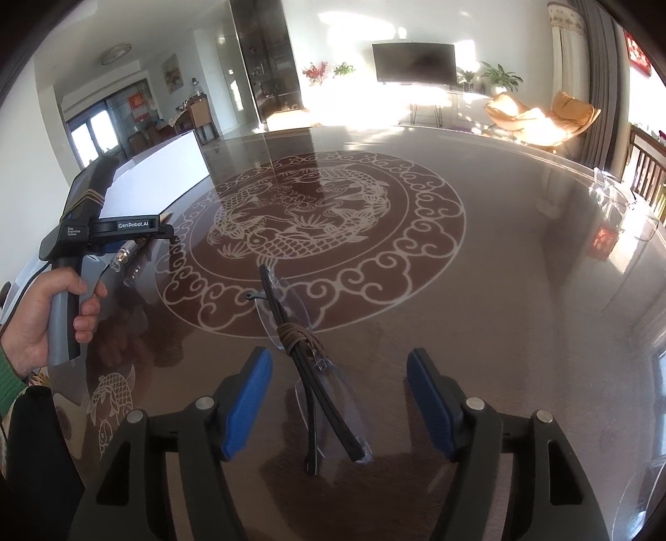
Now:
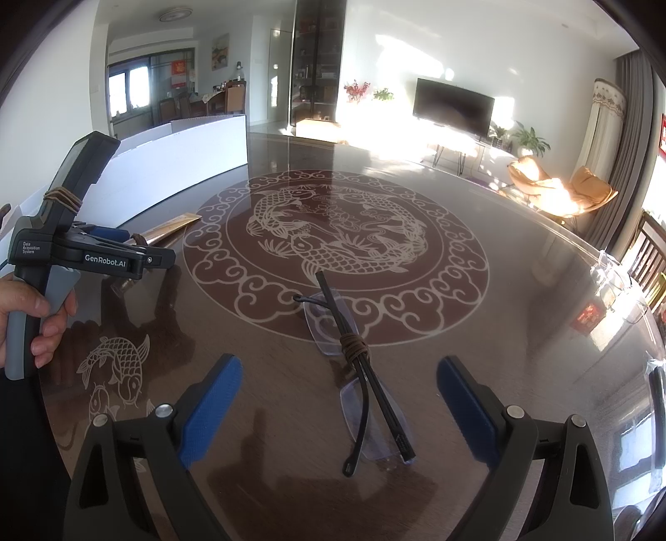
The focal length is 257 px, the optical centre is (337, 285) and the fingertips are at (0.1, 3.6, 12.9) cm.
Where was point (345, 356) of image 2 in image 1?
[285, 351]
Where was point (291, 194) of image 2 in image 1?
[249, 193]
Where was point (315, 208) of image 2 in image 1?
[271, 199]
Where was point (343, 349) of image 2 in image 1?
[282, 344]
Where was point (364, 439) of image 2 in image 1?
[317, 437]
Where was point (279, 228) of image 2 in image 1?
[236, 230]
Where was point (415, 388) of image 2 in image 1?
[381, 369]
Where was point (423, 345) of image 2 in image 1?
[389, 317]
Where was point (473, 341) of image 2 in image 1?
[452, 298]
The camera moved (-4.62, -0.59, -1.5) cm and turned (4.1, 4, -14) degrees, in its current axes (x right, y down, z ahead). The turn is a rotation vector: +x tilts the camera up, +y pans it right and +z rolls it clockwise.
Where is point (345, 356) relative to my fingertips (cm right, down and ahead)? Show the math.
In image 1: (285, 351)
Lens distortion: small
Without the rotation = (285, 351) rotated by (-4.1, -4, 14) degrees = (248, 355)
Parallax in x = 248 - 345 = -97 px
Pixels from centre = 248 - 337 = -89 px
Depth = (focal length × move right - pixels from centre × move ahead) / parallax = (257 × (-4.62) - (-89) × (-1.5)) / (-97) = (-1187.34 - 133.5) / (-97) = -1320.84 / (-97) = 13.6 cm
Right of the camera ≈ 0.5 cm
Down from the camera ≈ 3.9 cm
From the fingertips = (right, down, depth) - fingertips = (0.5, 3.9, 13.6) - (0.1, 3.6, 12.9) = (0.4, 0.3, 0.7) cm
Between the fingers? maybe
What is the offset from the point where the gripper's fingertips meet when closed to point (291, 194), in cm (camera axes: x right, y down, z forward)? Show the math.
In image 1: (249, 193)
Lens distortion: too large to triangulate
Estimated depth ≈ 32.8 cm
Right of the camera ≈ -6.1 cm
Down from the camera ≈ -12.3 cm
From the fingertips = (right, down, depth) - fingertips = (-6.1, -12.3, 32.8) - (0.1, 3.6, 12.9) = (-6.2, -15.9, 19.9) cm
Between the fingers? no
